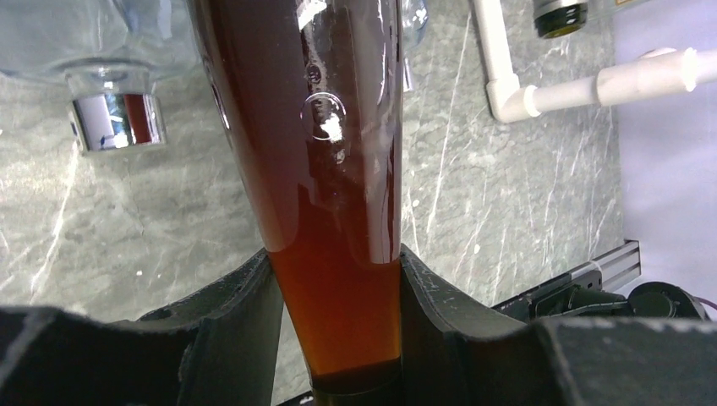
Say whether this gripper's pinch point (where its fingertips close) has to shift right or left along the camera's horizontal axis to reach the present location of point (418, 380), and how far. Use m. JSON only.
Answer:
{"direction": "right", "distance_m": 0.021}

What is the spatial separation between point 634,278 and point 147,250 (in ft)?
2.64

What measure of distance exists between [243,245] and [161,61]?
136 millimetres

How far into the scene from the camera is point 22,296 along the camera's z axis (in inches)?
7.43

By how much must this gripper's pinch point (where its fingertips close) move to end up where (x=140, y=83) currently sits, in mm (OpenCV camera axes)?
(-85, -68, 2)

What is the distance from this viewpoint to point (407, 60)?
0.35 meters

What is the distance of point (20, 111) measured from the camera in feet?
0.62

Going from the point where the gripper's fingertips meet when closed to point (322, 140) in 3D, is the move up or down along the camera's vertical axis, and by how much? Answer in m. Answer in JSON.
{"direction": "up", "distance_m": 0.033}

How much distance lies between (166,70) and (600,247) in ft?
2.19

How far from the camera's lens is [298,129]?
88mm

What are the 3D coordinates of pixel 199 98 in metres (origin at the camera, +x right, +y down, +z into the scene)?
(-0.104, -0.070, 0.239)

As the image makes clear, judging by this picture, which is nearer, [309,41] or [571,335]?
[571,335]

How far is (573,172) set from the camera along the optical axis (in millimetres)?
540

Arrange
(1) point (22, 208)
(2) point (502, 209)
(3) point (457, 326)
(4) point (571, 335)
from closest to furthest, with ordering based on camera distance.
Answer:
(4) point (571, 335)
(3) point (457, 326)
(1) point (22, 208)
(2) point (502, 209)

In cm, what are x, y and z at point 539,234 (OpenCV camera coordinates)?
(24.1, 3.9, 48.3)

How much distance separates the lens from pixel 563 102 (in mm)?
355

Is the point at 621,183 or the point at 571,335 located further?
the point at 621,183

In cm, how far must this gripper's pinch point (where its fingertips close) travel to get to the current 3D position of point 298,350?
16.7

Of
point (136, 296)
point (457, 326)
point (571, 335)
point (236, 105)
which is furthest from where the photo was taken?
point (136, 296)

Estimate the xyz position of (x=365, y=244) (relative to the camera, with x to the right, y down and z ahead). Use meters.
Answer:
(0.002, 0.011, 0.104)

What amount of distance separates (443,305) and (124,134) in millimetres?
137

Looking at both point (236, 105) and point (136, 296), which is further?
point (136, 296)

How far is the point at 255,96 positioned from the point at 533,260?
0.48m

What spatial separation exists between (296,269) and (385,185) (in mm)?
35

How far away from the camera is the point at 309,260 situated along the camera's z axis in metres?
0.10

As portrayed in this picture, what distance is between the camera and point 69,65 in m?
0.14

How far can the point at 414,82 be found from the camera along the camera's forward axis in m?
0.35
